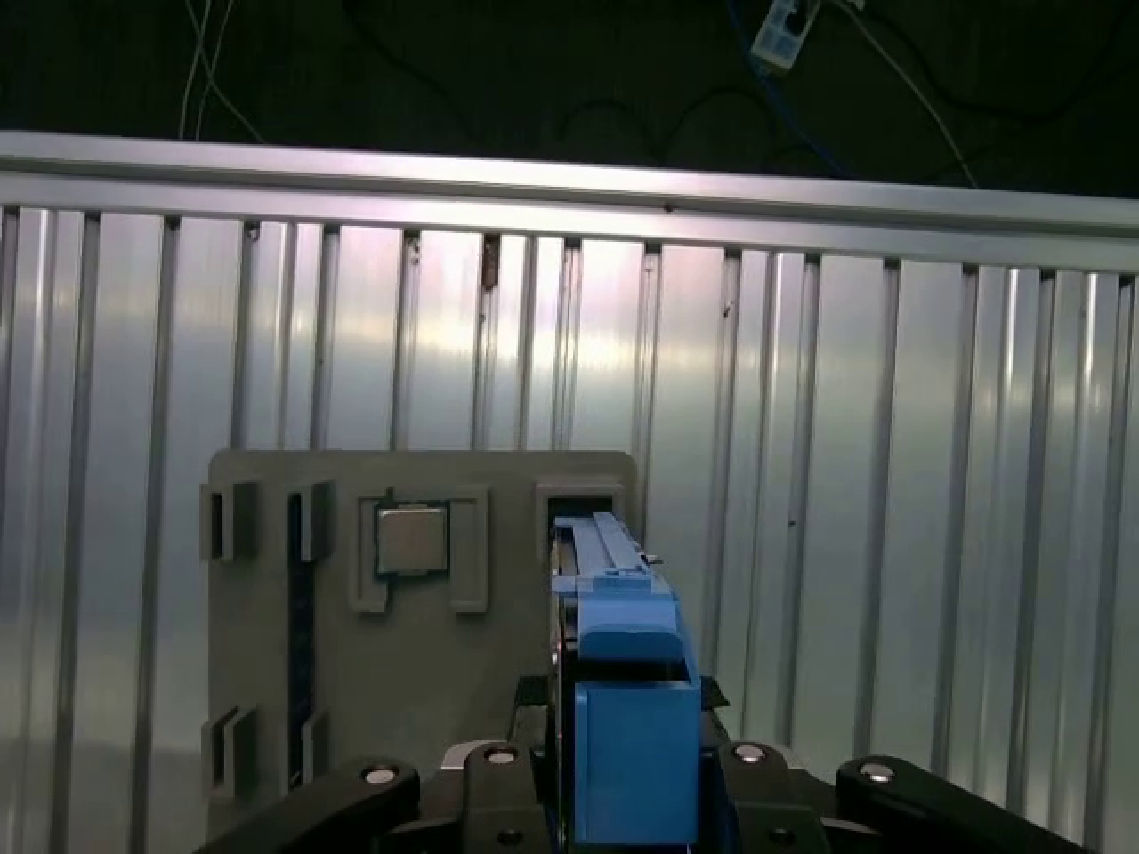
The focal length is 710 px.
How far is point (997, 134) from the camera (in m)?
1.196
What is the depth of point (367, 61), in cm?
117.5
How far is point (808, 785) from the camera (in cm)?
11.3
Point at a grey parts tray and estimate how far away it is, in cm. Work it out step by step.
Location: (381, 579)
Edges: (420, 452), (420, 767)
Span in the image = 767 - 452 = 315 px
Physical span ~ 15.3 cm
Depth = focal length * physical span / span in the image = 710 * 15.3 / 315 = 34.5 cm
